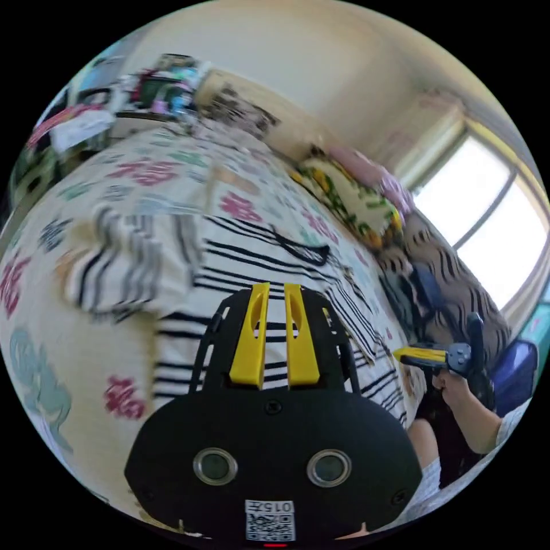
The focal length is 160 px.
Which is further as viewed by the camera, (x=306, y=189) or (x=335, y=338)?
(x=306, y=189)

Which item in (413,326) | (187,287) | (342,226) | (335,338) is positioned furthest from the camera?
(342,226)

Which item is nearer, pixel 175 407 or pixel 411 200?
pixel 175 407

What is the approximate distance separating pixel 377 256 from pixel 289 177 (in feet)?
2.68

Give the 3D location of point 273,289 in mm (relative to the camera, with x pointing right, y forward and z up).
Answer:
(-7, 281, -13)

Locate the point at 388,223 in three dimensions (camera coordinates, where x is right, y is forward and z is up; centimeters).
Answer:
(67.9, 80.8, 35.1)

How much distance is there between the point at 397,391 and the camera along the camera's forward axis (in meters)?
0.31

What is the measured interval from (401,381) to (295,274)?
476mm

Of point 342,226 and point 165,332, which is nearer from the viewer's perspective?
point 165,332

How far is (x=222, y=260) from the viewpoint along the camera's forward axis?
25.2 cm

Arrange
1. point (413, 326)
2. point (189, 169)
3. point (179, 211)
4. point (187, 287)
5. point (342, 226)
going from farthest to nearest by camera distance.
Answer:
1. point (342, 226)
2. point (413, 326)
3. point (189, 169)
4. point (179, 211)
5. point (187, 287)

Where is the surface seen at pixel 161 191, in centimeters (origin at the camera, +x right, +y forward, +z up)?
(-24.6, 25.7, 19.2)

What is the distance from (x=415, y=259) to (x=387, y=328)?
71.4 centimetres

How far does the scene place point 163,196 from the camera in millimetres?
252

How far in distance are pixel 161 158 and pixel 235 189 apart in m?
0.27

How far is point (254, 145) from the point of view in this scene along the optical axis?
88.1 centimetres

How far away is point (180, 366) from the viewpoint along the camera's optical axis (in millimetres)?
137

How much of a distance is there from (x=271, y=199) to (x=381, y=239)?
34.93 inches

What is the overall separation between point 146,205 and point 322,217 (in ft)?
2.39

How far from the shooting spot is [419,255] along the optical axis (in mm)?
816

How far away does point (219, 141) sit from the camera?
688 mm

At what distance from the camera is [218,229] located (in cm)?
28.8

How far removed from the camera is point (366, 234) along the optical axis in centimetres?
92.1
